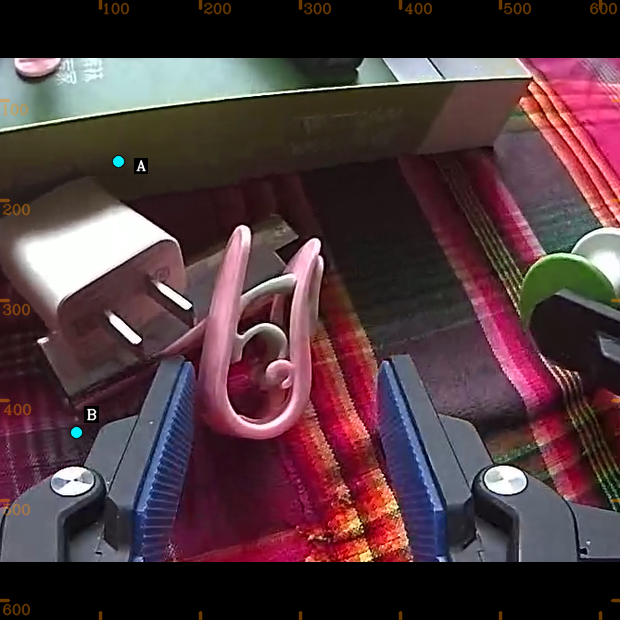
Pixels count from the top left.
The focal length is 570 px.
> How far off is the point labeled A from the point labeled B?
7 cm
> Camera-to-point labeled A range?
14 cm
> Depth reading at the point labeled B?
12 cm
